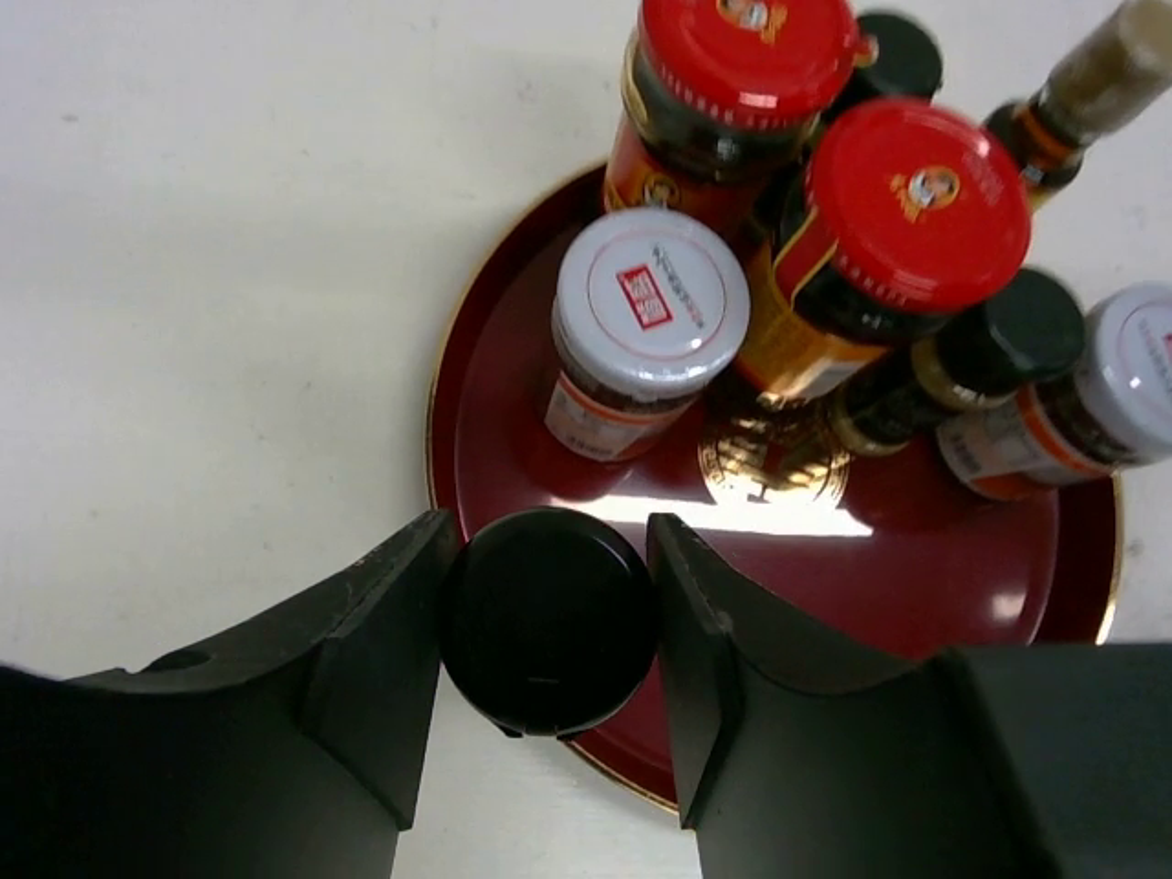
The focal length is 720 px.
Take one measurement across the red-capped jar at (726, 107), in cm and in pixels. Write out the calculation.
Actual size: about 6.0 cm
Edge pixels: (624, 90), (813, 122)
Size in pixels = sqrt((813 - 624)^2 + (122 - 90)^2) = 192 px
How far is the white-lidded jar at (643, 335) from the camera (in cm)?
22.5
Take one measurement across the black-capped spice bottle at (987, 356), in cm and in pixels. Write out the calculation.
Actual size: about 10.3 cm
Edge pixels: (844, 446), (1076, 301)
Size in pixels = sqrt((1076 - 844)^2 + (446 - 301)^2) = 274 px
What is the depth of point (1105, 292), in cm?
37.1
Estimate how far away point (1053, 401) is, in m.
0.259
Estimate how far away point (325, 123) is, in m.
0.334
